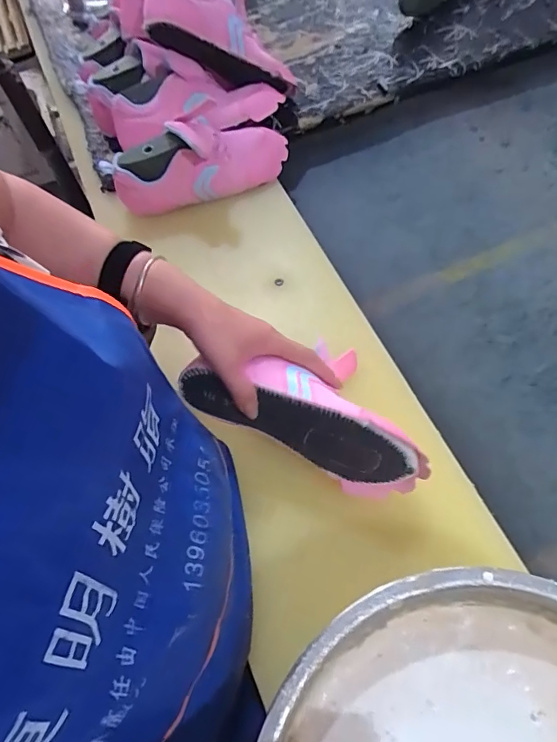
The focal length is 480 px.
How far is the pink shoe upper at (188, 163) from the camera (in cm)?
65.8
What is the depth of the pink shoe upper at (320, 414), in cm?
47.6
